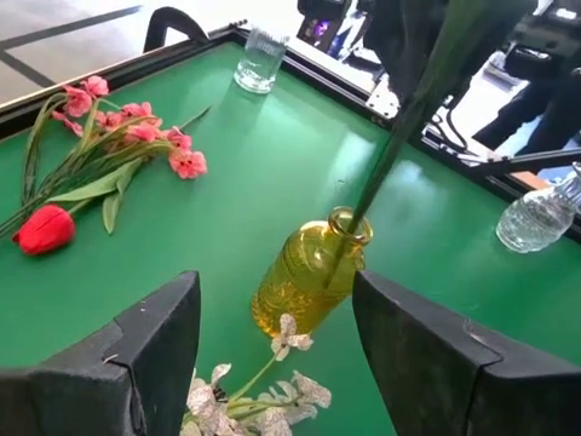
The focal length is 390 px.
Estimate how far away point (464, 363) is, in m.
0.060
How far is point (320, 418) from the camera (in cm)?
30.8
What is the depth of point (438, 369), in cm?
6.7
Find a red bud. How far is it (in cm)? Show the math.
Location: (44, 228)
Edges: (25, 253), (67, 211)
Size in the image = √((67 − 25)² + (253 − 211)²) = 59 px
Real size ≈ 4.6 cm
Depth = focal length × real size ÷ size in the image = 390 × 4.6 ÷ 59 = 30.4 cm
